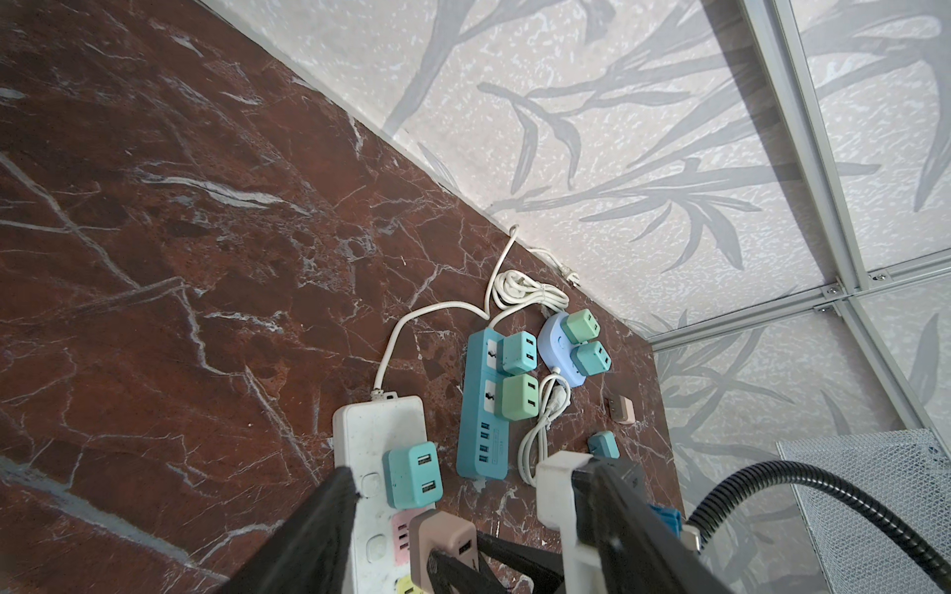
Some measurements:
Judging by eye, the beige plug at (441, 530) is 23 cm from the camera.
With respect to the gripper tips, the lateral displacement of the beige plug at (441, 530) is 2 cm to the left.
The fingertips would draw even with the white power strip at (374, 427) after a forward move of 15 cm.
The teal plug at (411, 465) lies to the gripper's left.
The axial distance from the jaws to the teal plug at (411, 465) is 11 cm.
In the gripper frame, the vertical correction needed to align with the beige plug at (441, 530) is 15 cm down.
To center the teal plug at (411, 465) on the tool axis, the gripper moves 5 cm to the left and 13 cm down.
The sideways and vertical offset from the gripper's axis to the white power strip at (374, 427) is 8 cm to the left and 14 cm down.
